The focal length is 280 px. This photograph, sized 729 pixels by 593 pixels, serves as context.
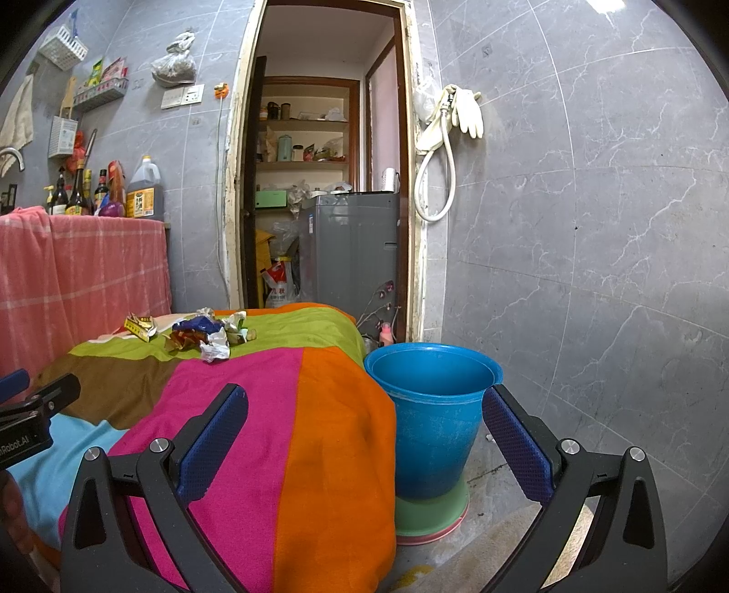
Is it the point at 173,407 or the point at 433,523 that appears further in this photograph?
the point at 433,523

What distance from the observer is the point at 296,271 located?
6.298 feet

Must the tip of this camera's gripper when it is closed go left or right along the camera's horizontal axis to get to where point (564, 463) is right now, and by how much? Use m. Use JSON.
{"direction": "right", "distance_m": 0.057}

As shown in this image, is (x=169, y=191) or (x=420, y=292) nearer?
(x=169, y=191)

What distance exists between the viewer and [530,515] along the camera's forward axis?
490mm

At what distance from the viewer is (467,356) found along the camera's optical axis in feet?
1.923

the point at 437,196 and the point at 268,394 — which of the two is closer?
the point at 268,394

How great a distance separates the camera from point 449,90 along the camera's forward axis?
0.777m

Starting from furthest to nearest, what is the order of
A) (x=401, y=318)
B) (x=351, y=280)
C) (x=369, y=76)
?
(x=369, y=76) > (x=351, y=280) > (x=401, y=318)

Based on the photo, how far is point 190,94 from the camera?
26.30 inches

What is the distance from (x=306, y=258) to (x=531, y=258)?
1213 millimetres

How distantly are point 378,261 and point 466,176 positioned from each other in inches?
26.11

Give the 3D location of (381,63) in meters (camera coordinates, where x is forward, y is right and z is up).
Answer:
(1.521, 0.148, 1.805)

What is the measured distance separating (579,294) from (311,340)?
0.622 metres

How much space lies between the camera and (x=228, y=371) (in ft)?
1.013

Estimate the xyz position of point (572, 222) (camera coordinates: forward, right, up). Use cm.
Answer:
(52.7, 52.0, 20.0)

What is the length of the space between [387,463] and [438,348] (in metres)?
0.409

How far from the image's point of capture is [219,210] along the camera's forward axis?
2.762ft

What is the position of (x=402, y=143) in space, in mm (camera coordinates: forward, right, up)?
(1076, 176, 702)

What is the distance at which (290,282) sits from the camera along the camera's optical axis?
1.894m

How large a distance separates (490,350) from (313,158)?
1.981 meters

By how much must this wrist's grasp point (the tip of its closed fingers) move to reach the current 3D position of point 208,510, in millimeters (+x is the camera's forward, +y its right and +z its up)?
(3, -107, -106)

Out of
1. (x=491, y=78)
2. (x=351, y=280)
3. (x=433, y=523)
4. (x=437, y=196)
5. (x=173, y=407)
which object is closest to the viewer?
(x=173, y=407)

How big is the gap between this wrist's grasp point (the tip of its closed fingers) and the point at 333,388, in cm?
17.5

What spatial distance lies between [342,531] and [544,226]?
0.786m

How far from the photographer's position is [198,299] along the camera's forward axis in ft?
2.890

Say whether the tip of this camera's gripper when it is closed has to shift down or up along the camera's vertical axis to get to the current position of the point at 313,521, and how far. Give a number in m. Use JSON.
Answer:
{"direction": "down", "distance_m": 0.117}
